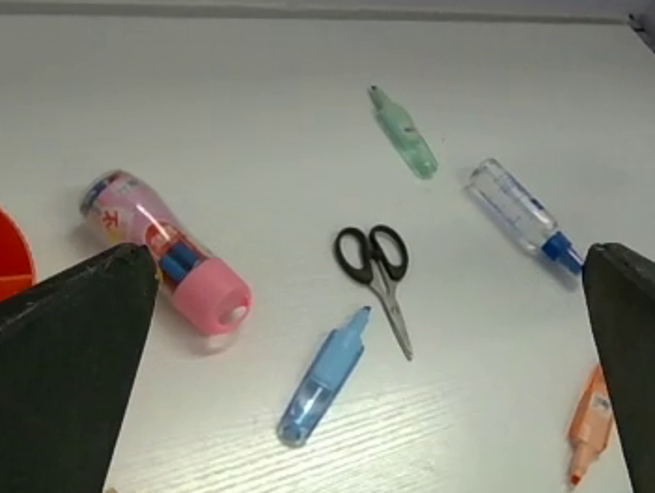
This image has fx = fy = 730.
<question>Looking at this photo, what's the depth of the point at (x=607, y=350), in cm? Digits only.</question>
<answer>14.0</answer>
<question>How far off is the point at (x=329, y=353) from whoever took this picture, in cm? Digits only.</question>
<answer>50.0</answer>
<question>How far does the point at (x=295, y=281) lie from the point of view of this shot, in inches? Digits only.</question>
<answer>21.4</answer>
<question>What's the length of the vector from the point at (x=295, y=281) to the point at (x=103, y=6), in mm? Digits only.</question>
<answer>343</answer>
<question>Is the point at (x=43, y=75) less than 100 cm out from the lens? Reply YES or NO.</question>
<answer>YES</answer>
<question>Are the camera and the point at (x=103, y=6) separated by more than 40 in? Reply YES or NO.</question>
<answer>NO</answer>
